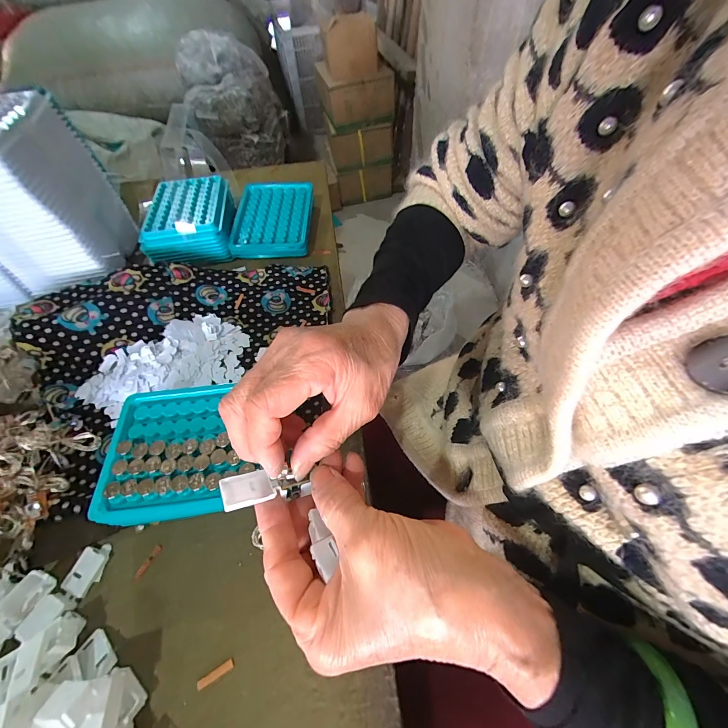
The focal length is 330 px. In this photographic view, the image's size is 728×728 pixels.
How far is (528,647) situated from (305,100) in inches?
102.76

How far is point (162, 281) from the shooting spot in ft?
1.183

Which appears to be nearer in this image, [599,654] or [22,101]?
[599,654]

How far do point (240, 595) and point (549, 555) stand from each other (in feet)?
0.699

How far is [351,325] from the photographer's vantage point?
0.697 feet

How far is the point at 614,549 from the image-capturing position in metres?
0.171

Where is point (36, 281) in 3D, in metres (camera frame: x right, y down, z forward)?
(-0.359, -0.090, 0.367)

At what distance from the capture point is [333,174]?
1.732m

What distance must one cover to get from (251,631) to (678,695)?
0.738 ft

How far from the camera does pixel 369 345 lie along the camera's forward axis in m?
0.205

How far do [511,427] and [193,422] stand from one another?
231 millimetres

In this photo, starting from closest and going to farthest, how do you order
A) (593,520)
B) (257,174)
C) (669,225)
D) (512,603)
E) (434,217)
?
(669,225) → (512,603) → (593,520) → (434,217) → (257,174)

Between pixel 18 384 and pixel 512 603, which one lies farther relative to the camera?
pixel 18 384

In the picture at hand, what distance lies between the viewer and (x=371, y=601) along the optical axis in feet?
0.472

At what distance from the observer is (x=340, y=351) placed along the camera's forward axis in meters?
0.178

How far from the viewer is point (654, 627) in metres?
0.210

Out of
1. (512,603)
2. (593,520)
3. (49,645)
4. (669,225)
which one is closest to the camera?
(669,225)

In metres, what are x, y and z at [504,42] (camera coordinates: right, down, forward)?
(0.386, -0.883, 0.920)

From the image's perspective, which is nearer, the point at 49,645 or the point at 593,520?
the point at 593,520

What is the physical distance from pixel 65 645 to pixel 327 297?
1.076 ft

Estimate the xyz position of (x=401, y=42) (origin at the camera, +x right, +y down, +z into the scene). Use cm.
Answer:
(19.0, -163.5, 170.4)

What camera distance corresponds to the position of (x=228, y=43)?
1.384 metres

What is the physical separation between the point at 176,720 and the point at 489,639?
0.193m
